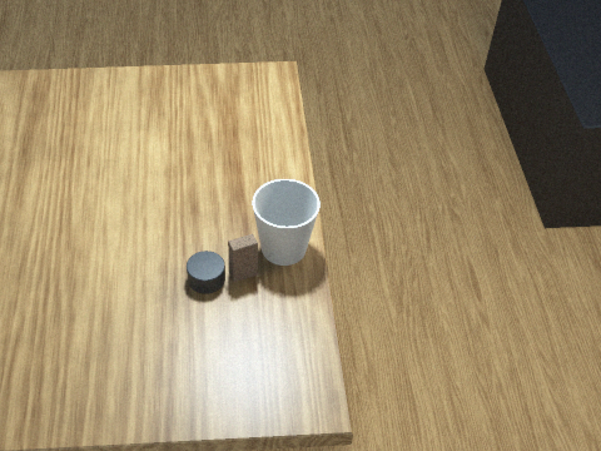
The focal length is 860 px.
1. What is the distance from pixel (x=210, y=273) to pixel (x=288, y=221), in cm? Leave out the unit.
15
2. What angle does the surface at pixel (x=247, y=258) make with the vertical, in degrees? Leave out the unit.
0
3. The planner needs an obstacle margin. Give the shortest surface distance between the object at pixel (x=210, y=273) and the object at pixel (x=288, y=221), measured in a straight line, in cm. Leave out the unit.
6
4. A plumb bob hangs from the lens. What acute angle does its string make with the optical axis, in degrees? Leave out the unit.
42
